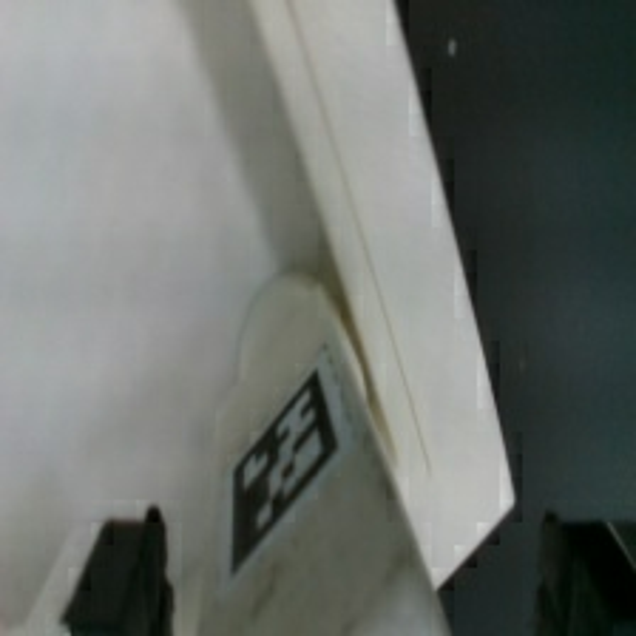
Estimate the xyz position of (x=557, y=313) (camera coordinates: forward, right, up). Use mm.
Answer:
(156, 81, 0)

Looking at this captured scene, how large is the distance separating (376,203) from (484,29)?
0.183ft

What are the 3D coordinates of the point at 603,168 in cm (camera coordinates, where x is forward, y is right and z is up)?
(15.0, 9.4, 2.7)

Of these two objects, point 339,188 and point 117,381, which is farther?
point 117,381

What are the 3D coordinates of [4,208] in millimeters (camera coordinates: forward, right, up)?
(119, -84, 16)

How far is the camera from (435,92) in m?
0.137

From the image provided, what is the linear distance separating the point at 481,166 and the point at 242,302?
0.079 metres

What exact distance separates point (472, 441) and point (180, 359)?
85 millimetres

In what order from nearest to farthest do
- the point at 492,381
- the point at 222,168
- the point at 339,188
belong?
the point at 339,188 < the point at 222,168 < the point at 492,381

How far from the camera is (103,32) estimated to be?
0.117m

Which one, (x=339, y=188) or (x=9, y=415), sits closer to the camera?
(x=339, y=188)

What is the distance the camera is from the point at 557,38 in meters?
0.141

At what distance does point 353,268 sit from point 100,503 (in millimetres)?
88

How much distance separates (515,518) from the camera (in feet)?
0.546

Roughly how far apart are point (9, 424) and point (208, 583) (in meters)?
0.089

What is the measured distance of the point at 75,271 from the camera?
124 millimetres

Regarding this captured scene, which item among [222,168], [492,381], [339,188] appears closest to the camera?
[339,188]

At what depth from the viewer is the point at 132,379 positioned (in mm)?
132

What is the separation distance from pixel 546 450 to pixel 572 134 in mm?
63

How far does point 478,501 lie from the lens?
0.418 ft

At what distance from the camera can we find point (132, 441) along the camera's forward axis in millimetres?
134

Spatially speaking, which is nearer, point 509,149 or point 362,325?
point 362,325

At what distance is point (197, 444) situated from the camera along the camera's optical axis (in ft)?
0.453
